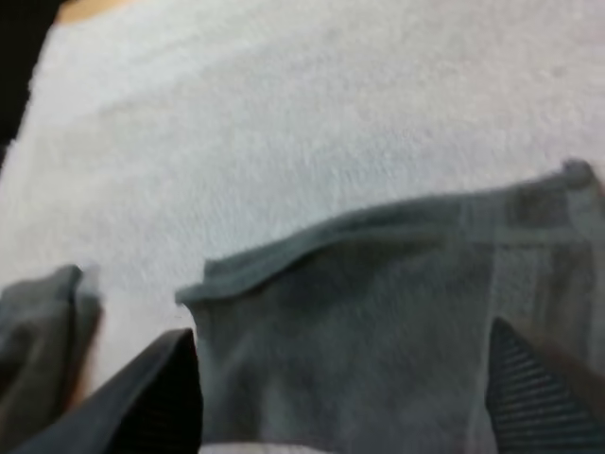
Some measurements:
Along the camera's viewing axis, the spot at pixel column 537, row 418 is 11.0 cm out.
